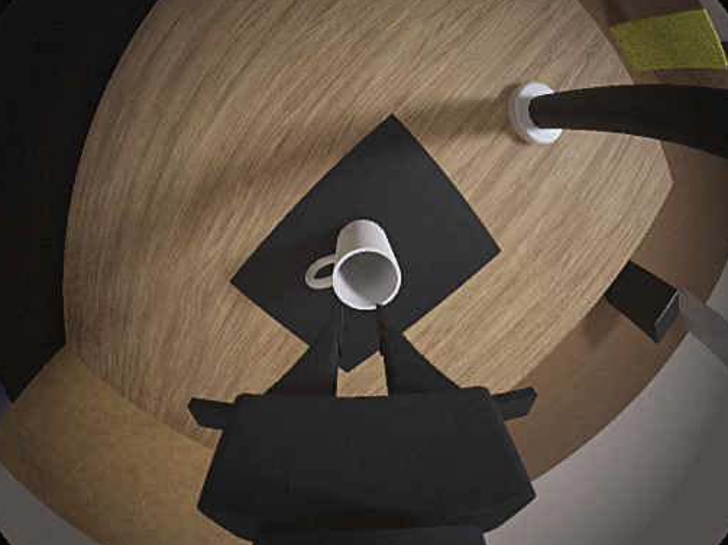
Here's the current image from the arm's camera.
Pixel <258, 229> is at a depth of thirty-five centimetres.
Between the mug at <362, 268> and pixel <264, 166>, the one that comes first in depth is pixel <264, 166>.
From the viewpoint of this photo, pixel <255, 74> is twenty-seven centimetres away.
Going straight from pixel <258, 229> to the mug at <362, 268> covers fifteen centimetres.
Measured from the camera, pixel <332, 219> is thirty-five centimetres away.
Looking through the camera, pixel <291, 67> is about twenty-seven centimetres away.
